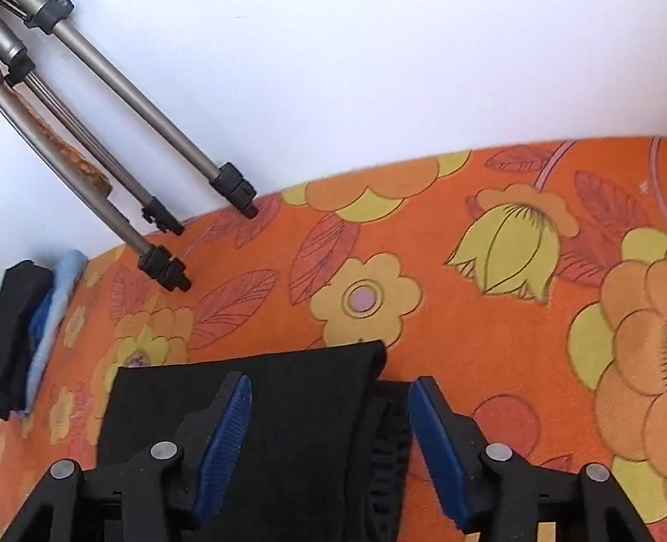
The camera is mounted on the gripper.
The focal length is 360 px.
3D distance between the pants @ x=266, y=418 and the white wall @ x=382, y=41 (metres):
0.220
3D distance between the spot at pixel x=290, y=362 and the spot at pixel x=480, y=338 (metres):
0.096
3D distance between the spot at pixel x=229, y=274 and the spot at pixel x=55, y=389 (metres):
0.303
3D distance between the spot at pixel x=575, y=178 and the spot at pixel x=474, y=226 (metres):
0.081
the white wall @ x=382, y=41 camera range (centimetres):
18.3
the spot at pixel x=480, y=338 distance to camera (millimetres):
165
